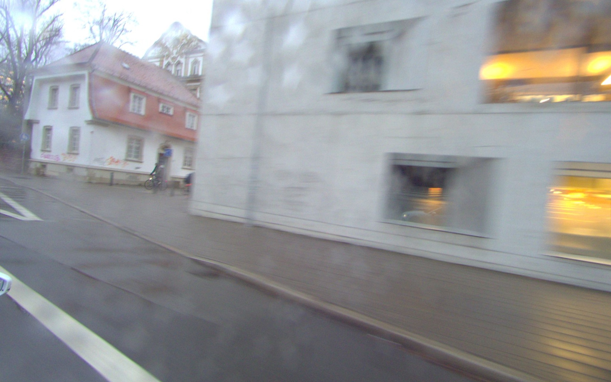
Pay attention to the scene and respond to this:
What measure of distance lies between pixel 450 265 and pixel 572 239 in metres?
2.82

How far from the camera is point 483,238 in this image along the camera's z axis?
7837 mm

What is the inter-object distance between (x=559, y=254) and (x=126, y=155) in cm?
2677

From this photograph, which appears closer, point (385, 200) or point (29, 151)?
point (385, 200)

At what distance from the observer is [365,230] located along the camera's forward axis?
9205 mm

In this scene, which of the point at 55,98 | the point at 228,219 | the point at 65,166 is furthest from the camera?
the point at 55,98

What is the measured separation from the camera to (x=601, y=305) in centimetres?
574

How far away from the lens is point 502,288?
619 centimetres

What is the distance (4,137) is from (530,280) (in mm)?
39677

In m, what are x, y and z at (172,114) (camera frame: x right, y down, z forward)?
(-12.07, -7.34, 28.07)

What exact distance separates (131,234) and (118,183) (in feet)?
61.0

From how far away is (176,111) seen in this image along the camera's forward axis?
28.7 metres

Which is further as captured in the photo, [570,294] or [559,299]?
[570,294]

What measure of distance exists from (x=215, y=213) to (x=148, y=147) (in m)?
17.9

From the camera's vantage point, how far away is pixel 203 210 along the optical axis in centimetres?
1216

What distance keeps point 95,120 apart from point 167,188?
641 cm

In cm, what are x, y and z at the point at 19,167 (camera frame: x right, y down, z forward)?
(-2349, -254, 2564)

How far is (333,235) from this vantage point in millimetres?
9652

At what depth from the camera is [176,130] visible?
2838cm

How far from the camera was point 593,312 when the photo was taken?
17.4ft

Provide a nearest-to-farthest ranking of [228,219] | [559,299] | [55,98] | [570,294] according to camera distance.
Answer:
[559,299], [570,294], [228,219], [55,98]

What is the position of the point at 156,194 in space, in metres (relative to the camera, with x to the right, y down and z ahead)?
(-9.42, -0.32, 19.68)
